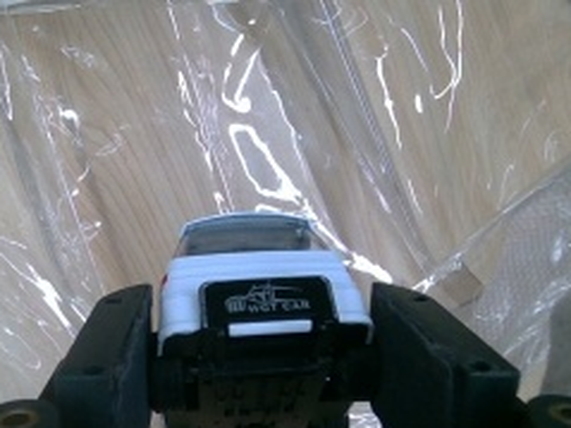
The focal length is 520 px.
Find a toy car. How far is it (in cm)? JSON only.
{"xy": [263, 326], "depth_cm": 9.0}
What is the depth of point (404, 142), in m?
0.299
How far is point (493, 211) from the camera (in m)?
0.306
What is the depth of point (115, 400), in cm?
7.1
